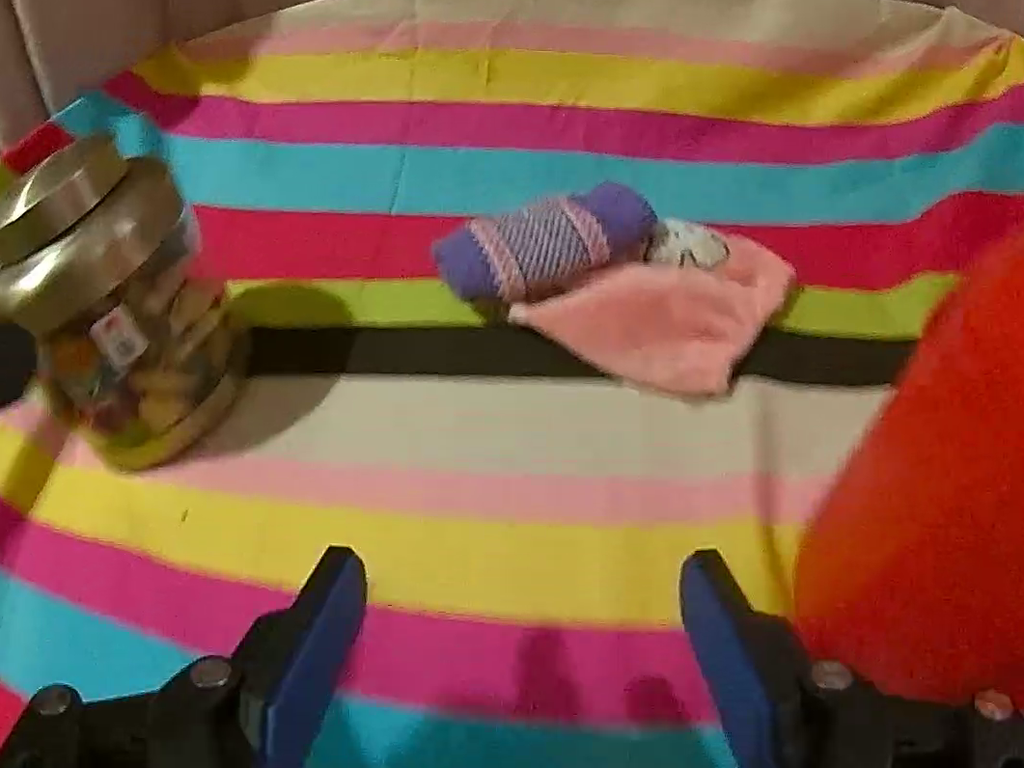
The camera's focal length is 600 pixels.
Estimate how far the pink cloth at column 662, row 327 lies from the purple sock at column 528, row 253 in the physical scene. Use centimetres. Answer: Roughly 8.3 centimetres.
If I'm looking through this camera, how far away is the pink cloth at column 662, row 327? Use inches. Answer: Roughly 12.0 inches.
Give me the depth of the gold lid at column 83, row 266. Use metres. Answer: Roughly 0.215 metres.
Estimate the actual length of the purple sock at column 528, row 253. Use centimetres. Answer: Roughly 12.9 centimetres.
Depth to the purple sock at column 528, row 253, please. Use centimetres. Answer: Roughly 32.0 centimetres.
